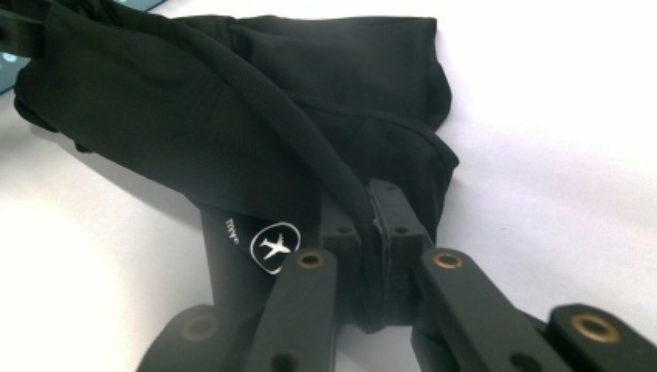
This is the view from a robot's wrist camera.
How far away from the viewer does the surface at (151,315) sit, in centimetres? Leave out the unit.
14.6

The surface at (53,306) is how far from the camera, in centimetres? Leave out the unit.
16.0

Is it more than 12 cm from the camera to the surface at (103,228)? True or false?
true

How far is the surface at (169,155) from me, looking through this camera, in centimetres? Leave out the unit.
17.2

What's the camera's distance to the surface at (637,87), in centimetres? Leave out the unit.
16.5

